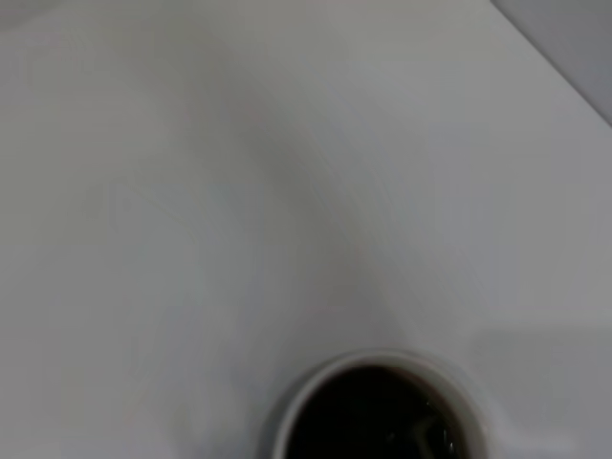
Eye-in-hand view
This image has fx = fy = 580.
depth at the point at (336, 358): 29.9 cm
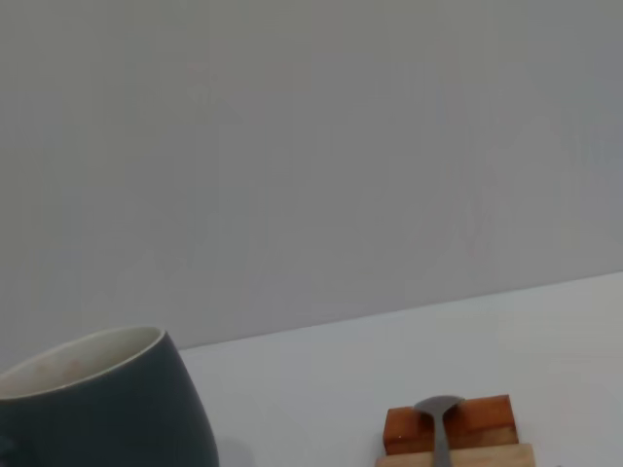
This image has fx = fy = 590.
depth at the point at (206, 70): 47.5 cm
